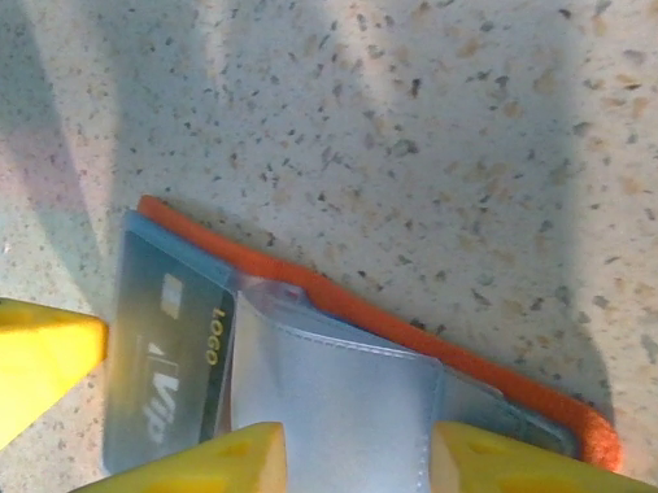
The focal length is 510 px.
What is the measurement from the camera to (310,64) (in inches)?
4.66

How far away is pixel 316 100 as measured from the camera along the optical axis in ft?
0.388

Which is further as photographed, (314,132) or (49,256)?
(49,256)

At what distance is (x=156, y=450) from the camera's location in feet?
0.506

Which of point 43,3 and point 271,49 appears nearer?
point 271,49

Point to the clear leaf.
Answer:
[336,397]

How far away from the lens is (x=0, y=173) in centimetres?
25.1

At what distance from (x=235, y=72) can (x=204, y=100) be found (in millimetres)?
15

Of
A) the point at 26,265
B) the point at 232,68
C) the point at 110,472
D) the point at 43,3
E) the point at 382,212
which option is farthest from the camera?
the point at 26,265

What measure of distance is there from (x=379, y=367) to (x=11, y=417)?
0.470 feet

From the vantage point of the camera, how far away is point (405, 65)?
10.2 centimetres

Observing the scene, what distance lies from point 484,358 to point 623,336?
0.94 inches

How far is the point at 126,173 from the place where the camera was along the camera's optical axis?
0.573ft

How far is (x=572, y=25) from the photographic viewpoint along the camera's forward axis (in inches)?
3.21

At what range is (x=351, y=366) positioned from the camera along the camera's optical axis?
9.6 centimetres

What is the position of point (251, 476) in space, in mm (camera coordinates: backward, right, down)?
(-70, -11, 32)

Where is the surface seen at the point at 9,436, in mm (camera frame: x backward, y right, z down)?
(-173, -108, 64)

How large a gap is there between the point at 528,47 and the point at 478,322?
0.050 m
